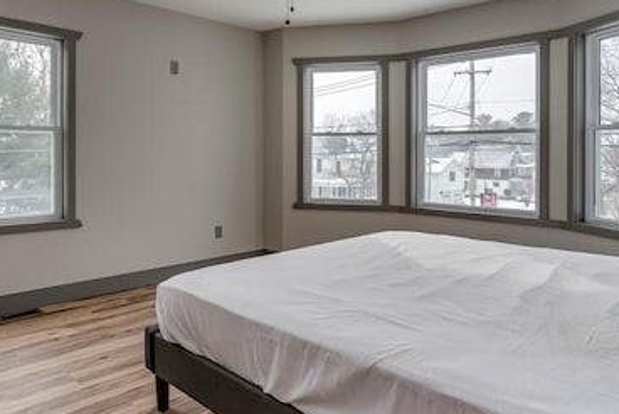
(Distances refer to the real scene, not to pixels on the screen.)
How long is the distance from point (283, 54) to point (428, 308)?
3.86m

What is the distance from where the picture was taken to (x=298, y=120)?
17.1 ft

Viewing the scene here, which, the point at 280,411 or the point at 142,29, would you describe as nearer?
the point at 280,411

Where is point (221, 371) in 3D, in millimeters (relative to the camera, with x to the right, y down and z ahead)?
(-351, 636, 2009)

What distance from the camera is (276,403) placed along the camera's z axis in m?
1.78

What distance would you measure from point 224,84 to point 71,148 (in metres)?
1.75

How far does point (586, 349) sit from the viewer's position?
1.58m

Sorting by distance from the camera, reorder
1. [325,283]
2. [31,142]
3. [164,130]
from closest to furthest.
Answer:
[325,283], [31,142], [164,130]

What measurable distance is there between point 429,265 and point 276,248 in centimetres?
298

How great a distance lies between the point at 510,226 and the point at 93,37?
3929 mm

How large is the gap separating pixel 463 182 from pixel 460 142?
0.39 m

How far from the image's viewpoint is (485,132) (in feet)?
15.0

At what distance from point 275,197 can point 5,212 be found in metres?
2.58

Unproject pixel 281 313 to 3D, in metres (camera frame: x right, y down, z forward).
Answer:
(-0.11, 0.39, 1.89)

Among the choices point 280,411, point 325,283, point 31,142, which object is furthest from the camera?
point 31,142

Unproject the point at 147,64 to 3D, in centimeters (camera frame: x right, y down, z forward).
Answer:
(-150, -132, 440)

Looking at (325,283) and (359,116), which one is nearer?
(325,283)

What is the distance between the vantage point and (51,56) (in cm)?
386

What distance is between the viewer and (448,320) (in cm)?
181

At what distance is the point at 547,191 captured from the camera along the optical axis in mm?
4182

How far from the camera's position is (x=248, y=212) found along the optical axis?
214 inches

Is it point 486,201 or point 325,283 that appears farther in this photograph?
point 486,201

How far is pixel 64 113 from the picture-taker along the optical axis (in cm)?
391
